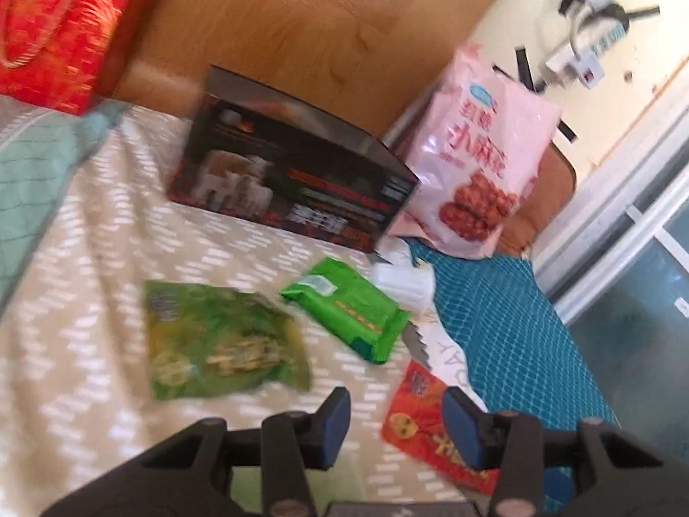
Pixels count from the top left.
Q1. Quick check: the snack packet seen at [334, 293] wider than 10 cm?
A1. No.

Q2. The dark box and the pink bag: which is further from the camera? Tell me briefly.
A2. The pink bag is further away.

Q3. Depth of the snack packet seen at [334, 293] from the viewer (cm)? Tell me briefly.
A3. It's roughly 24.7 cm from the lens.

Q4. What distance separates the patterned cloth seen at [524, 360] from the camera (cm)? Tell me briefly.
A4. Around 38.7 cm.

